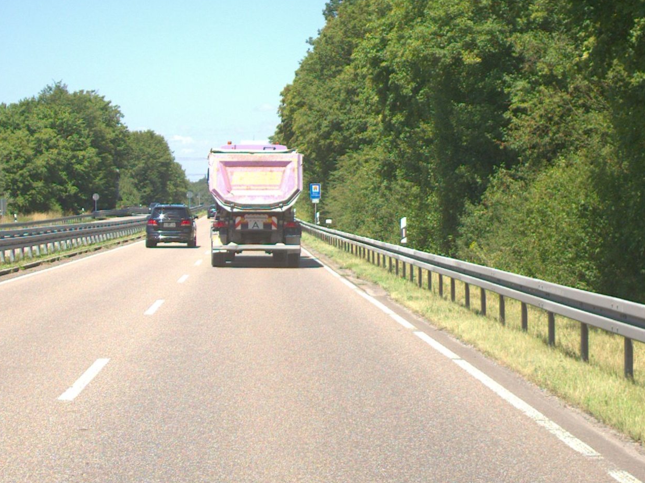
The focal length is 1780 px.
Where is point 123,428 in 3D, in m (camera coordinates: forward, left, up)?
(12.65, 1.42, -1.32)

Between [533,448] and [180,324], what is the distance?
12565mm

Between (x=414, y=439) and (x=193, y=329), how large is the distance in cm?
1073

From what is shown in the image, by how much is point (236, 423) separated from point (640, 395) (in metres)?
3.15

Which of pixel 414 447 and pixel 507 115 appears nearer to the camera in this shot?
pixel 414 447

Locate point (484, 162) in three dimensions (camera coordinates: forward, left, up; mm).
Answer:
(49675, -4487, 2188)

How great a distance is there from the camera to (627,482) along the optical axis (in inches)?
409

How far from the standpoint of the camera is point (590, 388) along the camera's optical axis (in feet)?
48.2

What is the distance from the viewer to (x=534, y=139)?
4746 cm

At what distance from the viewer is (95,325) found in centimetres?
2356

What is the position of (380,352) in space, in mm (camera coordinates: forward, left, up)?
(19552, -631, -1206)

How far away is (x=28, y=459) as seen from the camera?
36.1 feet

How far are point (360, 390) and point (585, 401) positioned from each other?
206cm

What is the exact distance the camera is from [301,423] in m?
13.0

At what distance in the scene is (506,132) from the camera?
156 ft

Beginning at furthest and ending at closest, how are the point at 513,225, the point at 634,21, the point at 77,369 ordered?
the point at 513,225, the point at 634,21, the point at 77,369

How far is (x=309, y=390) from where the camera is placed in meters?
15.3

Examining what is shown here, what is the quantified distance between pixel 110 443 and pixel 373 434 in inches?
74.2

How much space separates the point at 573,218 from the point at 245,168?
14.2 metres

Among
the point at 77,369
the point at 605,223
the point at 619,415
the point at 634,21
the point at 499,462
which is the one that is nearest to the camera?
the point at 499,462

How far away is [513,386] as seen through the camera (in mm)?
15885

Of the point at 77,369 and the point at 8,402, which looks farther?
the point at 77,369
